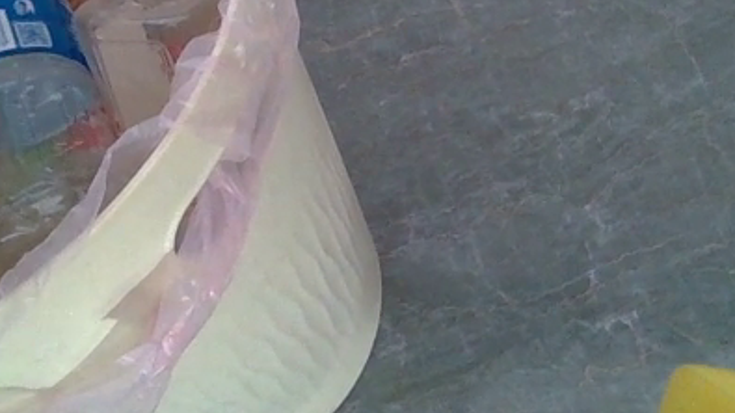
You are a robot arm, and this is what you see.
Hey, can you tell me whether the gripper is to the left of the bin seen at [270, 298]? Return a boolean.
False
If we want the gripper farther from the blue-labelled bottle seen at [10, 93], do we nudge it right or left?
right
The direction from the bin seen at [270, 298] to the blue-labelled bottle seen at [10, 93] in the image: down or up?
up
